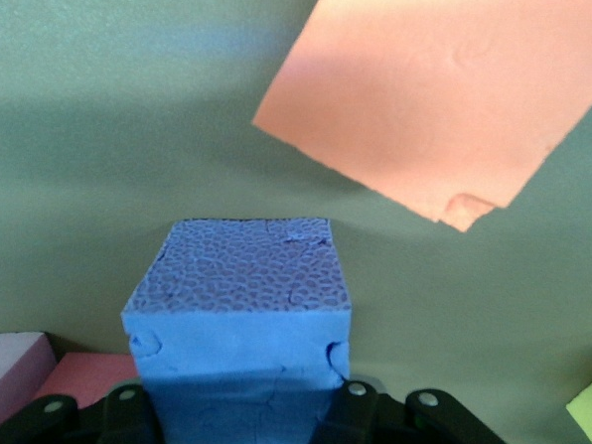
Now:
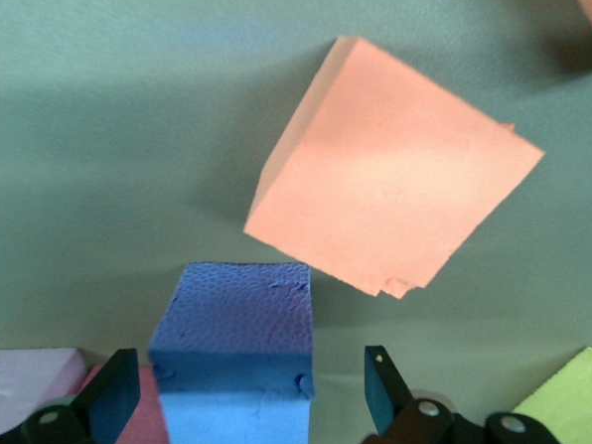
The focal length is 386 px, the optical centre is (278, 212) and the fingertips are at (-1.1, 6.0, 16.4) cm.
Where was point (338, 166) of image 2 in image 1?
[392, 11]
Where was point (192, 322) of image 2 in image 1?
[182, 281]
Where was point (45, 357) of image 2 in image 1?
[3, 343]
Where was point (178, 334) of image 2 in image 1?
[164, 294]
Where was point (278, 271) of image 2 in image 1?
[291, 226]
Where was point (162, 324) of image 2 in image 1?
[143, 284]
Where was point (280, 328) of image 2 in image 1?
[302, 284]
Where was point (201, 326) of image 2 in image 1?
[195, 285]
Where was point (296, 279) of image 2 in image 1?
[314, 233]
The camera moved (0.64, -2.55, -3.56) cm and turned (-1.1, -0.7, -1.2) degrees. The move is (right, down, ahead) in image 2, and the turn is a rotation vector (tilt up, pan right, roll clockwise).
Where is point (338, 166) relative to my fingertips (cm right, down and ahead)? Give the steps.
Match in image 1: (392, 11)
Lens distortion: small
Corrected for the turn = (392, 11) rotated by (1.1, 0.7, 1.2) degrees = (403, 3)
Shift in y = 3 - 166 = -163 px
Pixels from centre = 3 - 212 = -209 px
Depth = (focal length · move down - pixels from centre · move ahead) / shift = (386 · (-2.55) - (-209) · (-3.56)) / (-163) = (-984.3 - 744.04) / (-163) = -1728.34 / (-163) = 10.6 cm
Right of the camera = (x - centre x) · depth / focal length = (338 - 278) · 10.6 / 386 = 1.6 cm
Down from the camera = (y - centre y) · depth / focal length = (166 - 212) · 10.6 / 386 = -1.3 cm
From the fingertips = (right, down, depth) - fingertips = (1.6, -1.3, 10.6) - (-1.1, 6.0, 16.4) = (2.7, -7.3, -5.8) cm
Would the fingertips close on that exact spot? no
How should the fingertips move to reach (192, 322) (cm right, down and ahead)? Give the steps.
Match in image 1: (182, 281)
Lens distortion: small
Corrected for the turn = (182, 281) rotated by (1.1, 0.7, 1.2) degrees = (186, 271)
Shift in y = 271 - 322 = -51 px
Pixels from centre = 271 - 212 = 59 px
Depth = (focal length · move down - pixels from centre · move ahead) / shift = (386 · (-2.55) - 59 · (-3.56)) / (-51) = (-984.3 - (-210.04)) / (-51) = -774.26 / (-51) = 15.2 cm
Right of the camera = (x - centre x) · depth / focal length = (192 - 278) · 15.2 / 386 = -3.4 cm
Down from the camera = (y - centre y) · depth / focal length = (322 - 212) · 15.2 / 386 = 4.3 cm
From the fingertips = (right, down, depth) - fingertips = (-3.4, 4.3, 15.2) - (-1.1, 6.0, 16.4) = (-2.3, -1.7, -1.2) cm
Would the fingertips close on that exact spot? maybe
